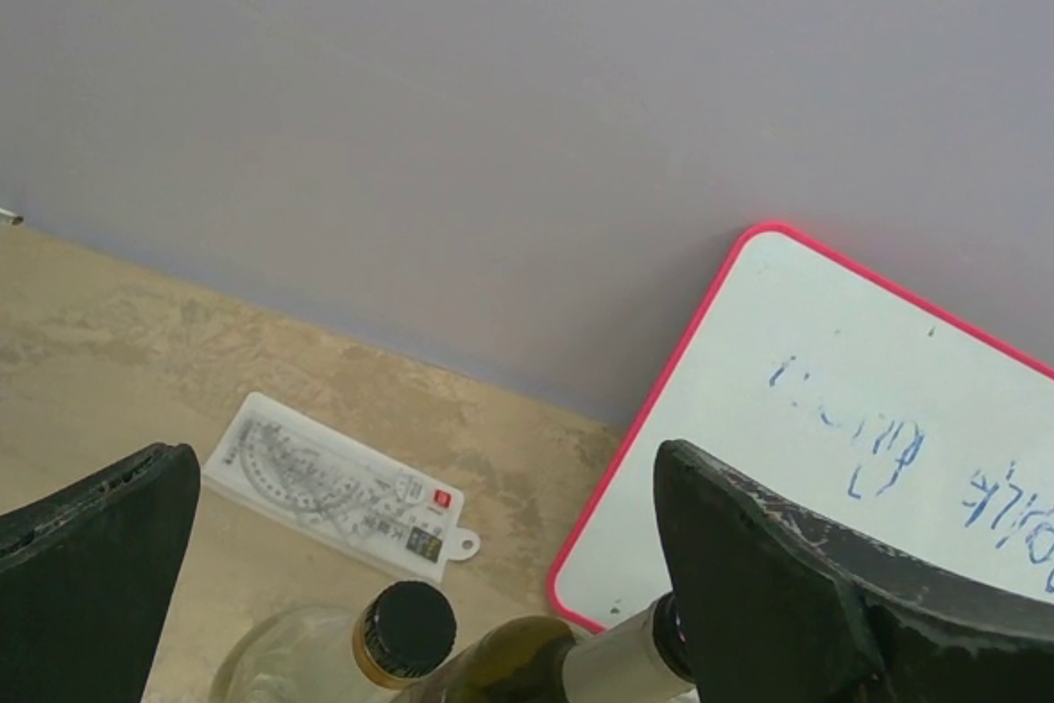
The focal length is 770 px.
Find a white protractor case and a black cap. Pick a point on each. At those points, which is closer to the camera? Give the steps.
White protractor case: at (290, 469), depth ≈ 52.9 cm
Black cap: at (410, 618), depth ≈ 23.9 cm
Depths: 23.9 < 52.9
Answer: black cap
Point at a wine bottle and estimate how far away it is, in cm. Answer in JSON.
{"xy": [543, 689], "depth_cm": 28.8}
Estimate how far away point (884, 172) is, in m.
0.46
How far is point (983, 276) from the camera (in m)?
0.51
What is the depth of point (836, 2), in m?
0.40
